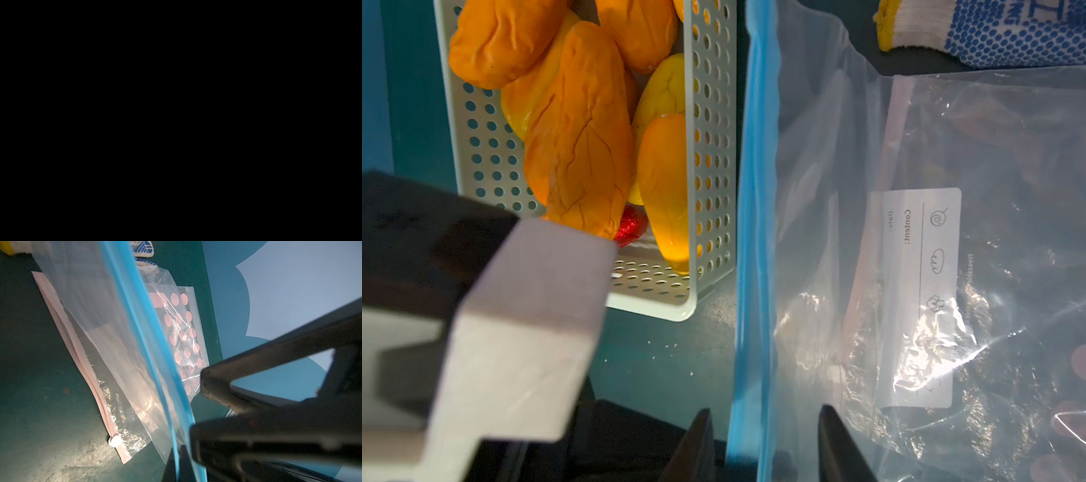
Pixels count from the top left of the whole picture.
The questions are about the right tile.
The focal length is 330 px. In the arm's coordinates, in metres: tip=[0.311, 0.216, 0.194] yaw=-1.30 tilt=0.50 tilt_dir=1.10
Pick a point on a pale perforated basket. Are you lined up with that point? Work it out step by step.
Pale perforated basket: at (714, 122)
Where the gripper would land: (845, 284)
Gap right in the image ≈ -0.089 m
Gap up in the image ≈ 0.112 m
Image right, in the arm's axes = (cos(yaw), sin(yaw)) = (cos(-1.30), sin(-1.30)) = (0.267, -0.964)
Image up, in the arm's axes = (-sin(yaw), cos(yaw)) = (0.964, 0.267)
Move = gap right · image right + gap up · image up = -0.089 · (0.267, -0.964) + 0.112 · (0.964, 0.267) = (0.084, 0.116) m
Goal = tip + move = (0.311, 0.216) + (0.084, 0.116) = (0.395, 0.332) m
Distance to move = √(0.084² + 0.116²) = 0.143 m
Lined up (within 0.02 m)? 0.143 ≥ 0.02, so no
